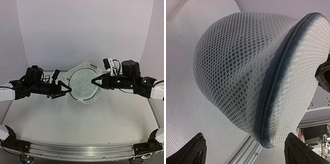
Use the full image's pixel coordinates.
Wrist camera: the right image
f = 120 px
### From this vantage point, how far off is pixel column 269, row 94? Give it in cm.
7.7 centimetres

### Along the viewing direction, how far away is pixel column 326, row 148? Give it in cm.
213.4 centimetres

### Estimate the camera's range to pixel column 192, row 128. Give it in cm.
26.7 centimetres

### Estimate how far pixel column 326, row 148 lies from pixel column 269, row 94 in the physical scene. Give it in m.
3.267 metres

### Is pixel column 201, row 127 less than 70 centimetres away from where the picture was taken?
yes

